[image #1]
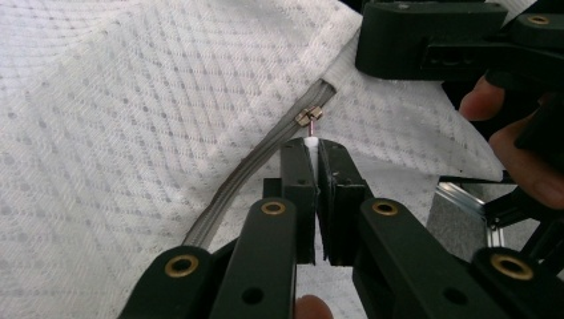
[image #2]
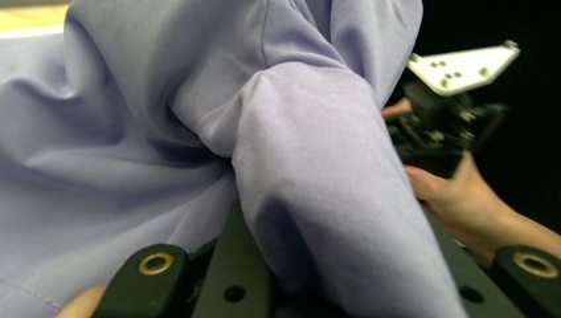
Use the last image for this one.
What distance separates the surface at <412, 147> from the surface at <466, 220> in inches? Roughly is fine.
3 in.
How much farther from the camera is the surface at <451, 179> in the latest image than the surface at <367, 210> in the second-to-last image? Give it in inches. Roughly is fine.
6 in.
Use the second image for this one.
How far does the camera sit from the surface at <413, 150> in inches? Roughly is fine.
9 in.
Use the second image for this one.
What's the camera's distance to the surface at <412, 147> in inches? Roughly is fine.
9 in.
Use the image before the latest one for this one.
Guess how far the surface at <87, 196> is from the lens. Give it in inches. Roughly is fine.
4 in.
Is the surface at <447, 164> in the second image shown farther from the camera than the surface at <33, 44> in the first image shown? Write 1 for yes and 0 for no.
1
